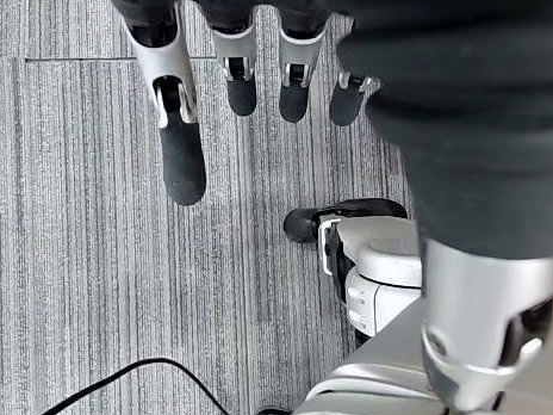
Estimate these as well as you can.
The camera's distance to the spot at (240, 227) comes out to fifty-seven centimetres.
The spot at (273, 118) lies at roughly fifty-eight centimetres from the camera.
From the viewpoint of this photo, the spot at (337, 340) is fifty-eight centimetres away.
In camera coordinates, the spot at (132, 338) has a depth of fifty-six centimetres.
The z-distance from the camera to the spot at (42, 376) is fifty-five centimetres.
